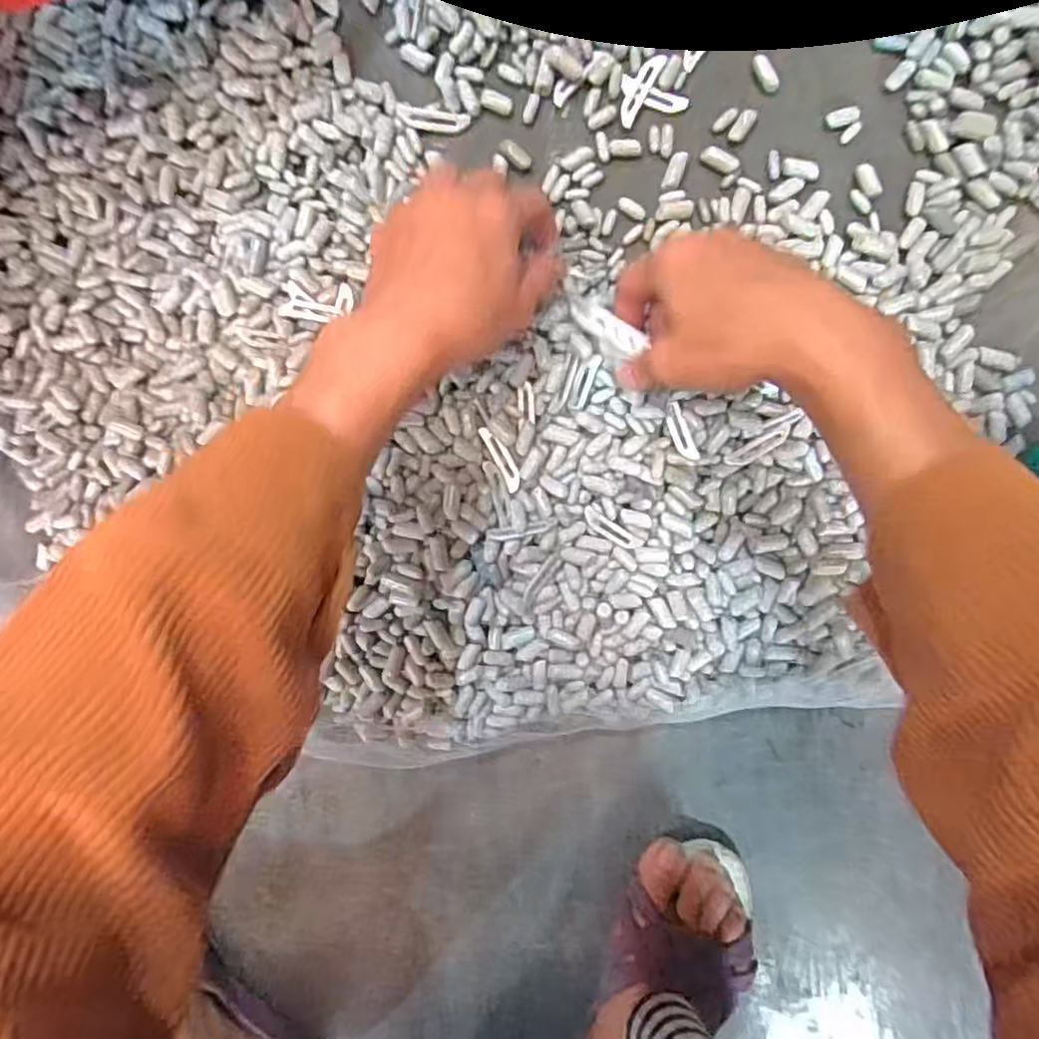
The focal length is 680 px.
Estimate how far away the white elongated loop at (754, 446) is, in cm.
38.5
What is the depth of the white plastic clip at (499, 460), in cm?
38.3
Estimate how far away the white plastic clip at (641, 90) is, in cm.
37.5
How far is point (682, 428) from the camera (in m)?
0.378
